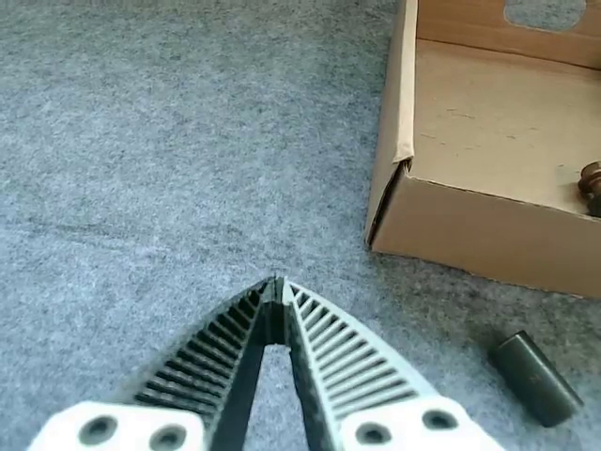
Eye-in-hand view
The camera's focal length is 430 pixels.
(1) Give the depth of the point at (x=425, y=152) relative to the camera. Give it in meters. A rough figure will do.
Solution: 0.23
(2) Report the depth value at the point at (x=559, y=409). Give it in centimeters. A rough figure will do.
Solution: 15
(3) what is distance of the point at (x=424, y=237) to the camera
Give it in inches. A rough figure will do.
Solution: 7
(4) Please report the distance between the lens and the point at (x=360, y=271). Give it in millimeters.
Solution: 190
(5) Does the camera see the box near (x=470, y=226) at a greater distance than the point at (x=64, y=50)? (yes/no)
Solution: no
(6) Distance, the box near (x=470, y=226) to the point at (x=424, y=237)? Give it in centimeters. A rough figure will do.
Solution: 2
